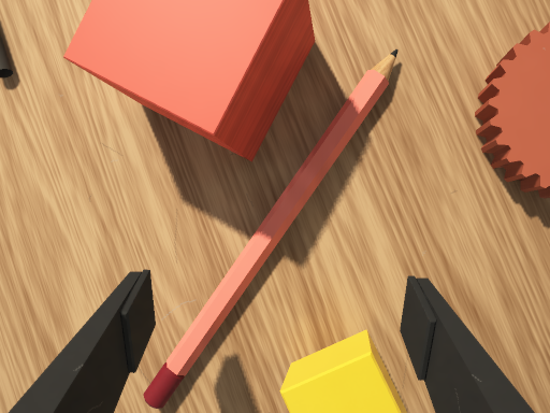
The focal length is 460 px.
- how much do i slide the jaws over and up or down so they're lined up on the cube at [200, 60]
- 0.8 in to the left and 2.4 in up, roughly.
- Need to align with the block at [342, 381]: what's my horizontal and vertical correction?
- 0.7 in to the right and 0.8 in down, then it's aligned.
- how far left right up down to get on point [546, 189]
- Shift 3.1 in to the right and 0.9 in up.
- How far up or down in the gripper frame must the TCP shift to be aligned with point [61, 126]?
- It's 1.3 in up.
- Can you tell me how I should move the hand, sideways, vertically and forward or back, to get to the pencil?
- Estimate: 0.1 in to the left, 0.2 in up and 1.1 in forward.
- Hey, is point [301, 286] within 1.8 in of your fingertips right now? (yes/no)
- Yes.
